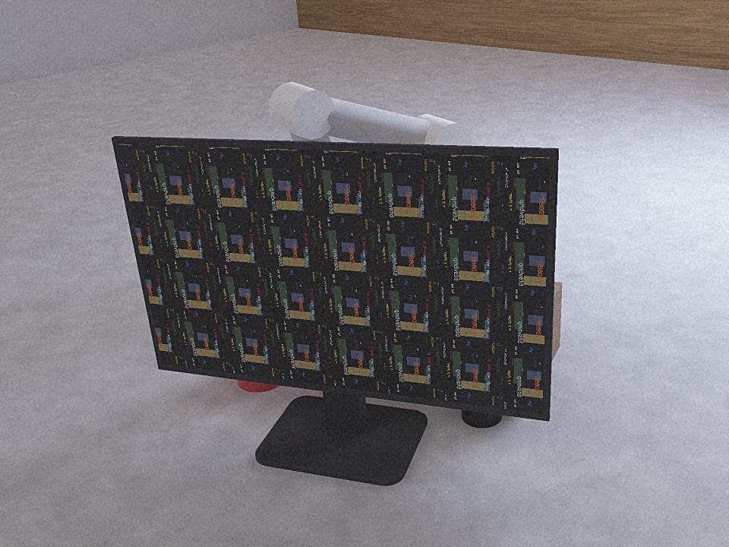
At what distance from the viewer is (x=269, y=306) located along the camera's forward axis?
111.3 cm

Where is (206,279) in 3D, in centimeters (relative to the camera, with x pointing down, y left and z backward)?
(0.8, 22.1, -112.9)

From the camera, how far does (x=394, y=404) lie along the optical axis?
1250 millimetres

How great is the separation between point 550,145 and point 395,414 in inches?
57.36

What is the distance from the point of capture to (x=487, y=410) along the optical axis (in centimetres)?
107.0

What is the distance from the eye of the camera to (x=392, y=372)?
3.585 feet

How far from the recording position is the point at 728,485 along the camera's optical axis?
3.397 ft

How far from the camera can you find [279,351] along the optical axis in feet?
3.743

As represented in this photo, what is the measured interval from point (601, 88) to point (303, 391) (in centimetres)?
220.6

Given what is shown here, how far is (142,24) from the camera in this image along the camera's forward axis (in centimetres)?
441.0

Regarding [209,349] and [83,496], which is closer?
[83,496]

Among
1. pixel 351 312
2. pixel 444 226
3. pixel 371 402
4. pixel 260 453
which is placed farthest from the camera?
pixel 371 402

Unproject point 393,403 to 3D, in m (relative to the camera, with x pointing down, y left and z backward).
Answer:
(0.201, -0.045, -1.254)

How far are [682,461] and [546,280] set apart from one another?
13.44 inches

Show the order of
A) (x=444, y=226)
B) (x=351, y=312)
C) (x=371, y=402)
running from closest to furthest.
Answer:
(x=444, y=226) → (x=351, y=312) → (x=371, y=402)

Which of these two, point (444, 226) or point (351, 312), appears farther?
point (351, 312)

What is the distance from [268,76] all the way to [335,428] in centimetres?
281.3

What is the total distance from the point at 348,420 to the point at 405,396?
11.0cm

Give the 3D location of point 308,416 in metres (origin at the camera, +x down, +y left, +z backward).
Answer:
(0.216, 0.084, -1.219)

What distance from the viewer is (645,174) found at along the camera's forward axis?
2.140 m

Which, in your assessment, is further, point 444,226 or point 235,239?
point 235,239

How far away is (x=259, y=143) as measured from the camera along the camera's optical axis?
101.2 centimetres

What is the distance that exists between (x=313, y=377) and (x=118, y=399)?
0.375m
